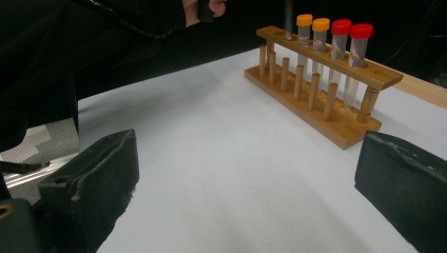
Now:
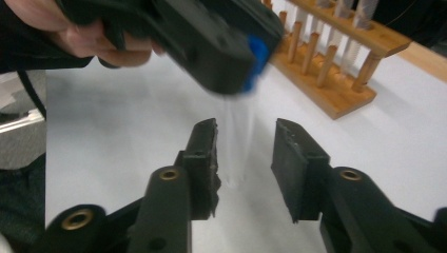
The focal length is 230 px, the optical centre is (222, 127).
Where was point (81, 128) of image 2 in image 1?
hidden
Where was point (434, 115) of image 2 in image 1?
[442, 140]
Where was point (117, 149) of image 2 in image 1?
[143, 187]
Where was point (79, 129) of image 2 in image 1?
hidden
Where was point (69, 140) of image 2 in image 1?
hidden
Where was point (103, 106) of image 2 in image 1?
hidden
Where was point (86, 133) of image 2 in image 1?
hidden
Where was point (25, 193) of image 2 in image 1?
hidden
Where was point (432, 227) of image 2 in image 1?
on the gripper
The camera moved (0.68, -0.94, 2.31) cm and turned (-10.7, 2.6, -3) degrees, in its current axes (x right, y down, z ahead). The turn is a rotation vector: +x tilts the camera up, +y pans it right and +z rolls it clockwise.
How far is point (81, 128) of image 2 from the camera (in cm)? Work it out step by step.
Match in image 1: hidden, so can't triangulate
Depth by eye ≈ 27.6 cm
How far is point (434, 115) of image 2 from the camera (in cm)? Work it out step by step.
Match in image 1: (442, 140)
Lens distortion: small
Corrected for the turn = (442, 140) rotated by (10.7, -2.6, 3) degrees = (423, 108)
Shift in x = 423 − 434 = -11 px
Pixels from centre = 423 − 222 = 201 px
Depth = (focal length × move right − pixels from centre × move ahead) / shift = (230 × 0.68 − 201 × 2.31) / (-11) = (156.4 − 464.31) / (-11) = -307.91 / (-11) = 28.0 cm
